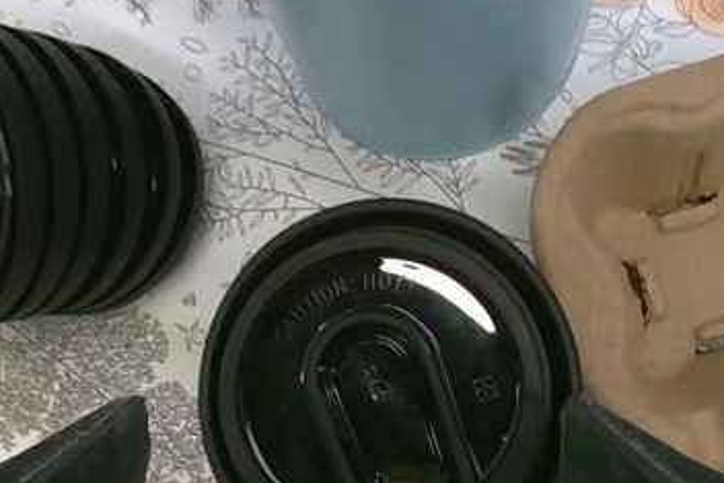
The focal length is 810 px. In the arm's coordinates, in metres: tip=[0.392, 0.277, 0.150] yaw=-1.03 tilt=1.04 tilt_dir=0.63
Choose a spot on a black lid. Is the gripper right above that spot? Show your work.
Black lid: at (391, 377)
Where the gripper would land: (371, 423)
Offset right in the picture ≈ 0.004 m
Offset up in the picture ≈ 0.009 m
Picture right, in the arm's axes = (cos(yaw), sin(yaw)) = (cos(-1.03), sin(-1.03)) = (0.515, -0.857)
Picture up, in the arm's axes = (-sin(yaw), cos(yaw)) = (0.857, 0.515)
Move = offset right * picture right + offset up * picture up = 0.004 * (0.515, -0.857) + 0.009 * (0.857, 0.515) = (0.010, 0.001) m
Target = tip + move = (0.392, 0.277) + (0.010, 0.001) = (0.402, 0.278) m
Distance to move = sqrt(0.010^2 + 0.001^2) = 0.010 m
Lined up (within 0.02 m)? 0.010 < 0.02, so yes
